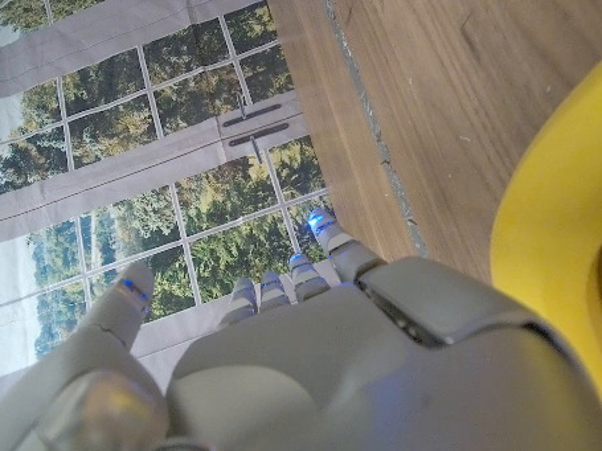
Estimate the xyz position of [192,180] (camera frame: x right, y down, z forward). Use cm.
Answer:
(-21.7, -8.2, 56.4)

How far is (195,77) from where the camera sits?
0.622 meters

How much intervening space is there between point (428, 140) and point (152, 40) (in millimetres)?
677

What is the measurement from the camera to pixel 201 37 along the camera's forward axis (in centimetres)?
64.7

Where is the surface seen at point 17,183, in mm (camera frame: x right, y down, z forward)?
(-588, -81, 543)

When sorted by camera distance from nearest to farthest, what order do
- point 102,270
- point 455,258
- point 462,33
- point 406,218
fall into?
point 462,33
point 455,258
point 406,218
point 102,270

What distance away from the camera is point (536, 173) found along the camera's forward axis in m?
0.123

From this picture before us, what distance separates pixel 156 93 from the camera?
2.001 feet

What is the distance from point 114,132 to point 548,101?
678 millimetres

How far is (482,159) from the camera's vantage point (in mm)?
192

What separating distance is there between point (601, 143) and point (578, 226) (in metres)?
0.031

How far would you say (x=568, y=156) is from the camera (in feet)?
0.369

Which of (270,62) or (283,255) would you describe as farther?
(270,62)

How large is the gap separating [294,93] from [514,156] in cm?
51.4

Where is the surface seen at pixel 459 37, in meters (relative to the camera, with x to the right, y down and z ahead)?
(0.088, -0.098, 0.185)

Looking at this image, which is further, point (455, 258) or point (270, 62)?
point (270, 62)

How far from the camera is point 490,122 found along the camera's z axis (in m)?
0.179

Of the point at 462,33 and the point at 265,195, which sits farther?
the point at 265,195

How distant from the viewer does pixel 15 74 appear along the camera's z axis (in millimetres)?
613

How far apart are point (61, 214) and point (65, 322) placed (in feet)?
0.638

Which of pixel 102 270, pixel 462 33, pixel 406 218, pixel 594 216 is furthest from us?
pixel 102 270

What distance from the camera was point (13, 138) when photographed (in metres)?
0.571

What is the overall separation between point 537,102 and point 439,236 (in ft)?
0.383
